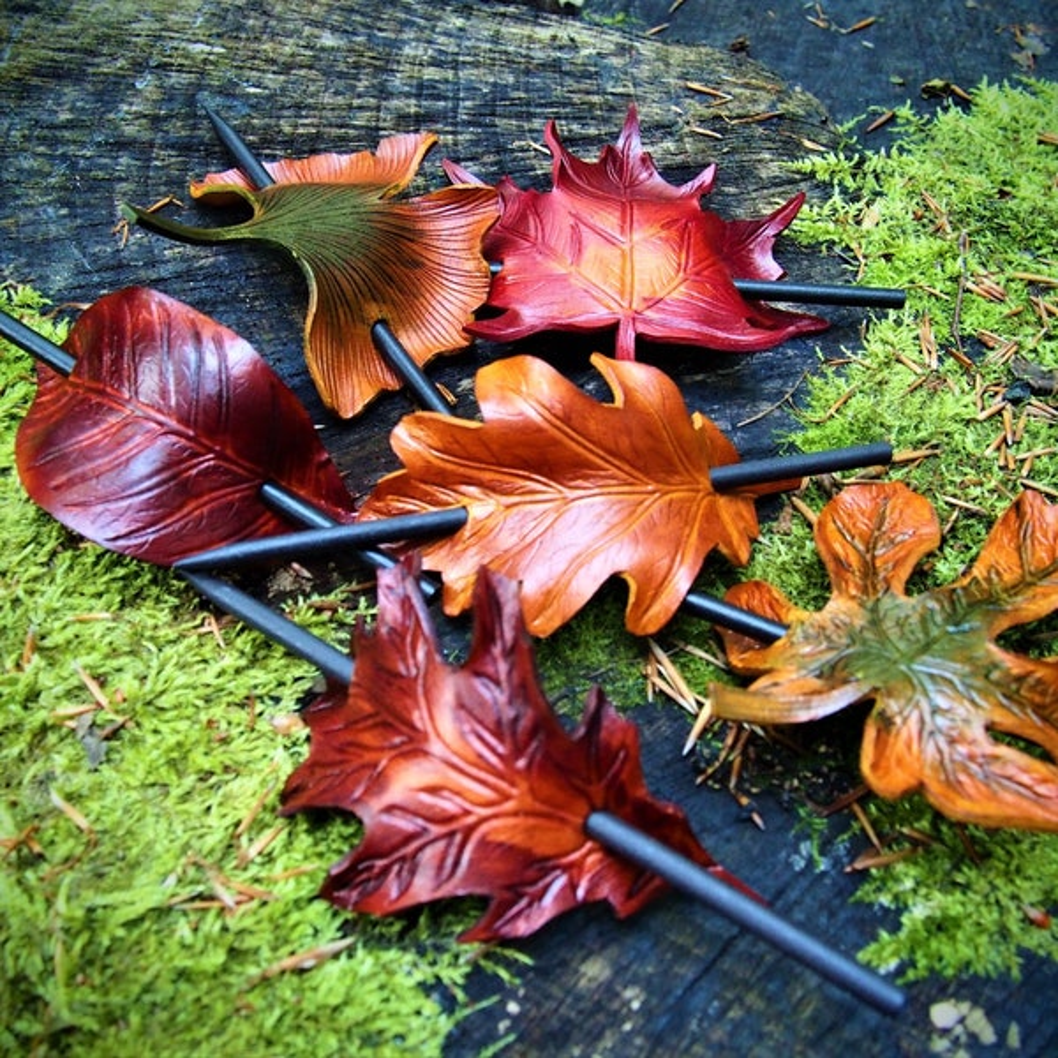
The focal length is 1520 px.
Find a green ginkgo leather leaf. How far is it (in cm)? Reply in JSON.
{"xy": [362, 256], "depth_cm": 37.5}
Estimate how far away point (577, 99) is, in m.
0.46
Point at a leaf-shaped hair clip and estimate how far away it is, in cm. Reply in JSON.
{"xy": [498, 780], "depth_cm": 28.5}
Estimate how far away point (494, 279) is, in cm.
38.5
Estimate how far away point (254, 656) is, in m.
0.34
